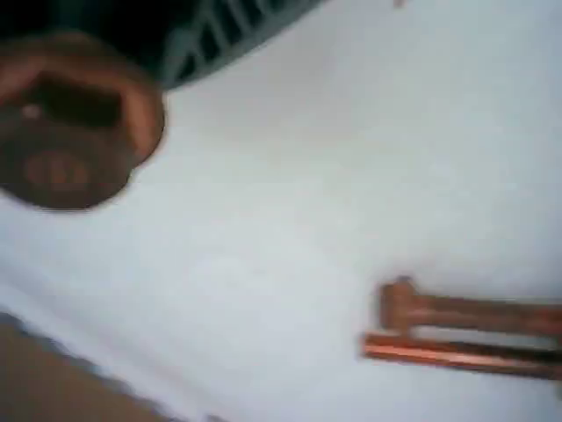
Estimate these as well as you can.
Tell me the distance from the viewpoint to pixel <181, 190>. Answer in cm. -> Roughly 14.2 cm from the viewpoint.
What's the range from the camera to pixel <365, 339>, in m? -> 0.155 m, roughly.
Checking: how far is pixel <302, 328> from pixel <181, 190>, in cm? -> It comes to 7.4 cm.
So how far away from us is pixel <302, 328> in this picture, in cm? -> 16.2 cm, roughly.
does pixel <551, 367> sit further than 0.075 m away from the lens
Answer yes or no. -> yes
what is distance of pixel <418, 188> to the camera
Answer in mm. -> I'd estimate 139 mm.
